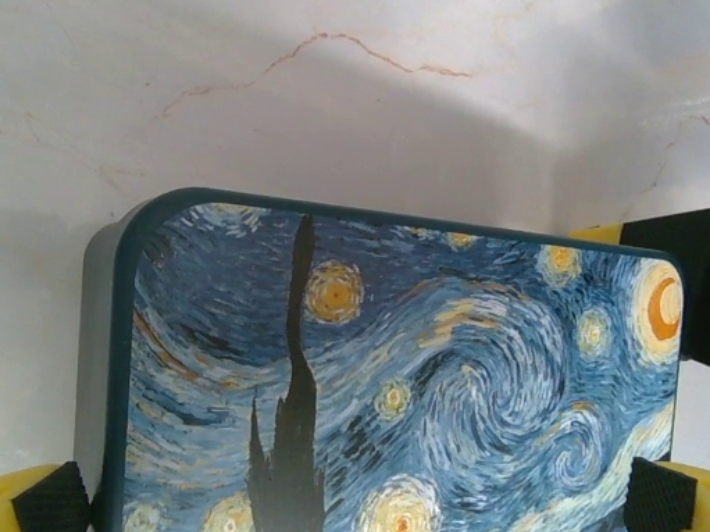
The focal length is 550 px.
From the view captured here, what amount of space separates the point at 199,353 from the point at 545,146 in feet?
0.664

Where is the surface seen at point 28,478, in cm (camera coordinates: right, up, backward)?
(-5.1, -3.3, -8.2)

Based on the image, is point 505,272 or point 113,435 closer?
point 113,435

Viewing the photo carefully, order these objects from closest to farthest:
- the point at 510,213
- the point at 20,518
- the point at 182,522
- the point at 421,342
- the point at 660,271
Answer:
the point at 20,518 < the point at 182,522 < the point at 421,342 < the point at 660,271 < the point at 510,213

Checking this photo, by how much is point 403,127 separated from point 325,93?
0.034 m

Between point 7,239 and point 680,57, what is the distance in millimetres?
336

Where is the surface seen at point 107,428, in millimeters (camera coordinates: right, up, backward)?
(-43, -28, -92)

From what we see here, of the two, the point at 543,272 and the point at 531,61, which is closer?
the point at 543,272

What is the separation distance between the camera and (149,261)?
93 millimetres

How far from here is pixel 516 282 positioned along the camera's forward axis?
136 mm

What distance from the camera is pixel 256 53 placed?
175 mm

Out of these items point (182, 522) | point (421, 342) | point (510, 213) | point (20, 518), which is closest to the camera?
point (20, 518)

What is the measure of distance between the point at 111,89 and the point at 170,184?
3.0 centimetres

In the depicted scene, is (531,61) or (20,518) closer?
(20,518)

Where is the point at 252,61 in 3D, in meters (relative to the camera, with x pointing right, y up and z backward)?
(-0.033, 0.065, -0.174)

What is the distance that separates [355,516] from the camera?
0.375 ft

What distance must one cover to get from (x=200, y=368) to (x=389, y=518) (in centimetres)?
5.6

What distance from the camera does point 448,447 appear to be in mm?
127

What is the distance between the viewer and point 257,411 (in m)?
0.103

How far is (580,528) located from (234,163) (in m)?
0.149

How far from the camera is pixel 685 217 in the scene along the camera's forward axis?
19.9 centimetres

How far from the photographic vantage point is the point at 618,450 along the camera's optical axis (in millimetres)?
160

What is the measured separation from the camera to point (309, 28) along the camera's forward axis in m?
0.185
